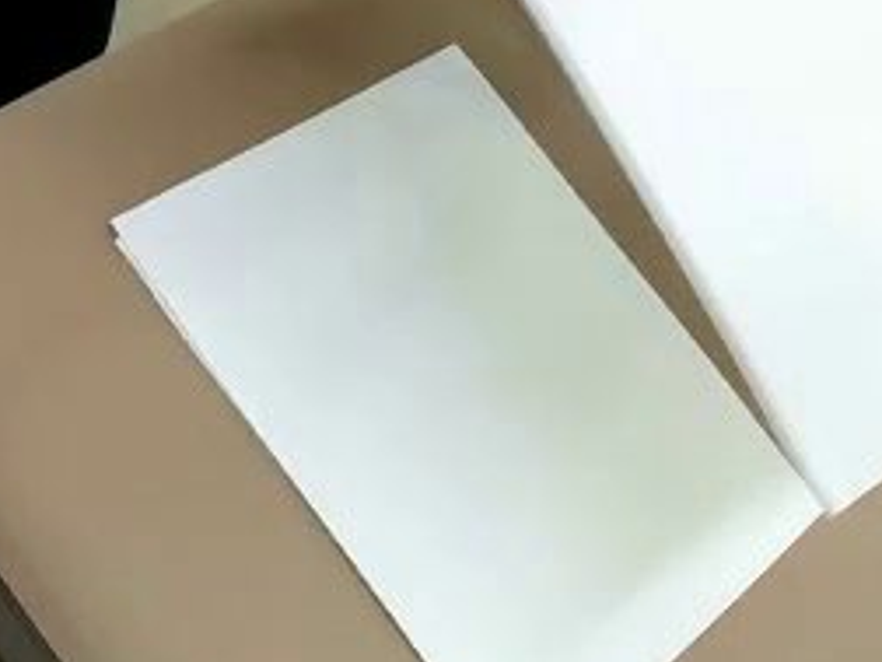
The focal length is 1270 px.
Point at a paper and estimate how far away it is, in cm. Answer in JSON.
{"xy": [491, 411], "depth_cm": 56.3}
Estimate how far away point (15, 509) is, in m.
0.501
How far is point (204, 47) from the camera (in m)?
0.600
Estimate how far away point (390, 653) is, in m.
0.514
